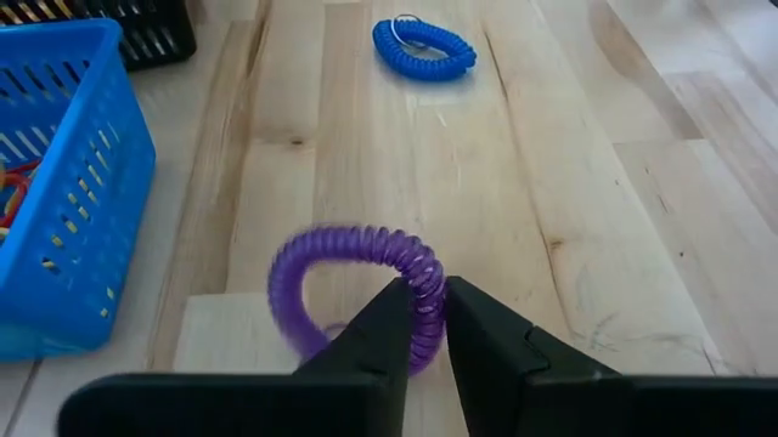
L/R of the blue basket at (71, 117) w.r.t. gripper: left
the blue coil distance (gripper tips): 13.4 centimetres
Image vertical correction to aim the jaws at the blue basket: up
fingertip plane to the blue basket: 1.6 centimetres
